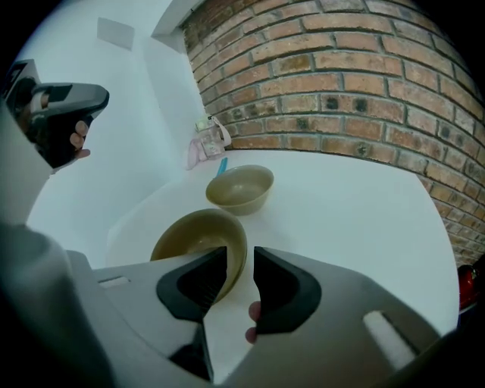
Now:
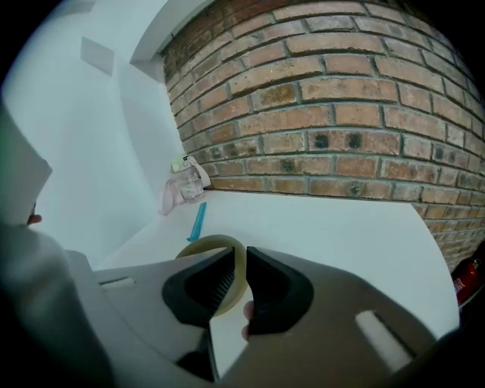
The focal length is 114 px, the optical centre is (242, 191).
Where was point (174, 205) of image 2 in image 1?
[198, 162]
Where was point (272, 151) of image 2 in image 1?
[289, 111]
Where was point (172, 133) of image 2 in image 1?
[195, 98]
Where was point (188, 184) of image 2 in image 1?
[211, 142]
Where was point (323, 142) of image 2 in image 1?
[333, 104]
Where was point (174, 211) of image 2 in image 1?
[198, 166]
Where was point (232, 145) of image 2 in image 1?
[253, 105]
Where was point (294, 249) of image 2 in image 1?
[305, 184]
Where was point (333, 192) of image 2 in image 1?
[342, 150]
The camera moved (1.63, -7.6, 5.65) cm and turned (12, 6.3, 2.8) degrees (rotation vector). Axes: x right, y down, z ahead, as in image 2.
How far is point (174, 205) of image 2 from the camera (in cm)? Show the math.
In image 1: (198, 162)
Lens distortion: too large to triangulate
Estimated depth ≈ 43.2 cm
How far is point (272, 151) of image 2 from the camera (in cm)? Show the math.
In image 1: (289, 111)
Lens distortion: too large to triangulate
Estimated depth ≈ 29.4 cm
